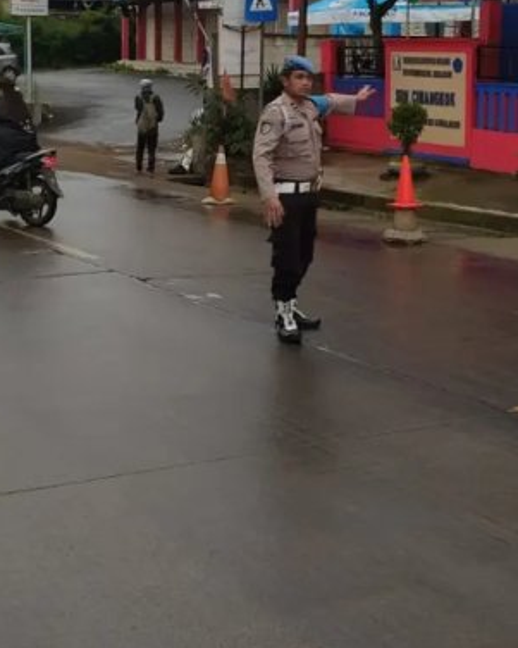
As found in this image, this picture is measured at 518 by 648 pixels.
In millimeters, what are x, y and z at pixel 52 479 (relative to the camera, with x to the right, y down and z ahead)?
(-874, 651, 5772)

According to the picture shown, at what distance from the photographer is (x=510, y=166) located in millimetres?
18193

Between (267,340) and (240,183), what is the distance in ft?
36.4

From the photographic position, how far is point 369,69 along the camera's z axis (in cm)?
2302

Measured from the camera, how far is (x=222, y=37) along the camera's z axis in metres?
24.6

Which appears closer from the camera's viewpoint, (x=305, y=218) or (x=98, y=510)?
(x=98, y=510)

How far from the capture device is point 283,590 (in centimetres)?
464

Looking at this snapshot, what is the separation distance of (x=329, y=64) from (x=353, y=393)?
1728 cm

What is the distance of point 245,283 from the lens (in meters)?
10.9

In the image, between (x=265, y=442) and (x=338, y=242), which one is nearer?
(x=265, y=442)

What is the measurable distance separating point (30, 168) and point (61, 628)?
34.6 feet

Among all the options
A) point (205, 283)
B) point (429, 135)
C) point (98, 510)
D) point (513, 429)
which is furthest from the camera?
point (429, 135)

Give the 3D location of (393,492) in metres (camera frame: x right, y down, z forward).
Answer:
(0.55, 0.68, 5.63)

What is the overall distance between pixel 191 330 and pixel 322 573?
431 centimetres

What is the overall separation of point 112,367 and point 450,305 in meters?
3.21

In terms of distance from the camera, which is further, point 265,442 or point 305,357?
point 305,357

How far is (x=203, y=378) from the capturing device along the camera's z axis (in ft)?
24.9

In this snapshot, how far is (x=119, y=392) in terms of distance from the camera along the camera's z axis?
286 inches

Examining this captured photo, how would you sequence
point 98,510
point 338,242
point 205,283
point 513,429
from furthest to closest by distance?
point 338,242 → point 205,283 → point 513,429 → point 98,510

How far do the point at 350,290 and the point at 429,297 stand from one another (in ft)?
2.14

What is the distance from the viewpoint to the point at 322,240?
1396 centimetres

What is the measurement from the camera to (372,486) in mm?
5694

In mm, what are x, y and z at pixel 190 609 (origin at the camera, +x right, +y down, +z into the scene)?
(-224, 918, 4490)
